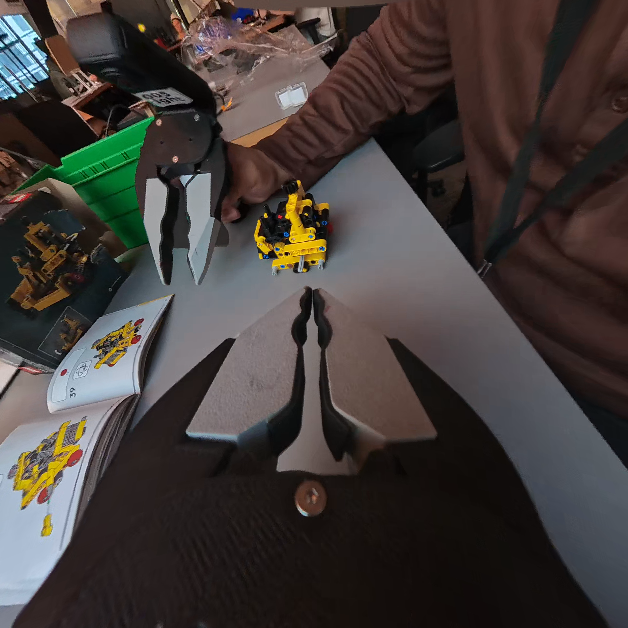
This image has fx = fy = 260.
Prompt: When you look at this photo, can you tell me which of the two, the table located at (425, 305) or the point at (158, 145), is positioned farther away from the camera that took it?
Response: point at (158, 145)

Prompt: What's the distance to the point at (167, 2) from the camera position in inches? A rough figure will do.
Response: 149

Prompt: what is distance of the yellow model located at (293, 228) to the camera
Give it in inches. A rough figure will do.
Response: 9

